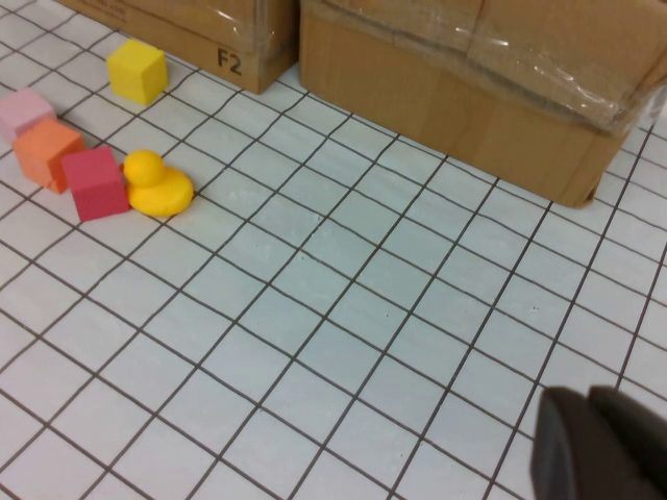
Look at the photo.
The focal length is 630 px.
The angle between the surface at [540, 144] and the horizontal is 82 deg.
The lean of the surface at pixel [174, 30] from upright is 2 deg.
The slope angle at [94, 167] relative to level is 3 deg.
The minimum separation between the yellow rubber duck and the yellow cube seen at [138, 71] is 3.8 inches.
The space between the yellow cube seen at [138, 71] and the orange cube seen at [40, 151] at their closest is 3.2 inches.
